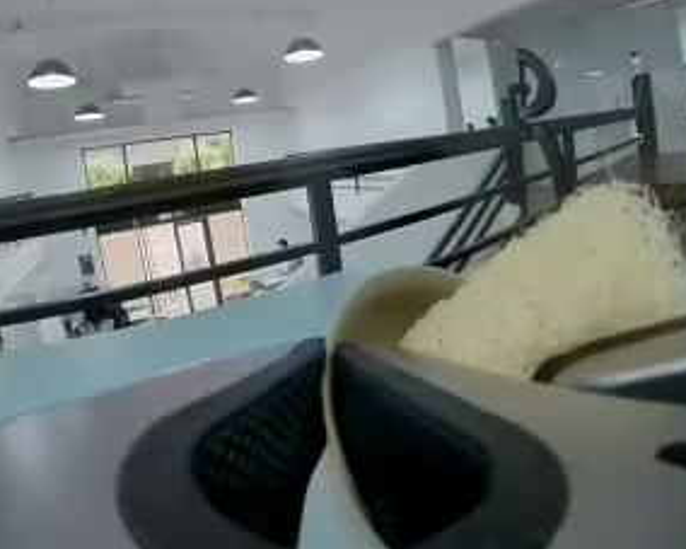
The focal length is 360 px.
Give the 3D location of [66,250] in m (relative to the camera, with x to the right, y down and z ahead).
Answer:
(-5.272, -0.174, 6.059)

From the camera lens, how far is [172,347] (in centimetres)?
62.0

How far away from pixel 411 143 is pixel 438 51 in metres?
3.923

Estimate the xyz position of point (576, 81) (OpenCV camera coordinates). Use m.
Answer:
(3.337, -2.480, 4.135)

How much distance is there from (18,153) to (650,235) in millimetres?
7577

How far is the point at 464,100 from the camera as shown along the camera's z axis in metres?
4.663

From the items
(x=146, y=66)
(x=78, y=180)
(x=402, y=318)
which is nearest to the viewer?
(x=402, y=318)

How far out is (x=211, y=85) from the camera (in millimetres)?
5671

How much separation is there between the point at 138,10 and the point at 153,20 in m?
0.247

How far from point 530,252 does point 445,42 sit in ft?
16.546

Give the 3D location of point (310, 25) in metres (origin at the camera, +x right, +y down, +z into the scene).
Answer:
(-0.531, -4.138, 5.145)

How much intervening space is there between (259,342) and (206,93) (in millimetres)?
6481

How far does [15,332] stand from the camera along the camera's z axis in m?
5.265

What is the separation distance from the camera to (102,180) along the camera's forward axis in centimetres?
574.3

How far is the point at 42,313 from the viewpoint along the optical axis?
0.689 metres

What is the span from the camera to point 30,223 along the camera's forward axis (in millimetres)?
605

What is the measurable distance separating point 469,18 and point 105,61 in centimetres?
548.1

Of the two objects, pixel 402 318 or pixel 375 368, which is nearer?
pixel 375 368

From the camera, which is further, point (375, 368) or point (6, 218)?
point (6, 218)

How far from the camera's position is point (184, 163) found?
6151 mm

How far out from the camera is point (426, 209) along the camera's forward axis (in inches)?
46.55

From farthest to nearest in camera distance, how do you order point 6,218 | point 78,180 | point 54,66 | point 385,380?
point 78,180, point 54,66, point 6,218, point 385,380

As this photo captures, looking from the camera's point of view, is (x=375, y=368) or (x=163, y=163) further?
(x=163, y=163)
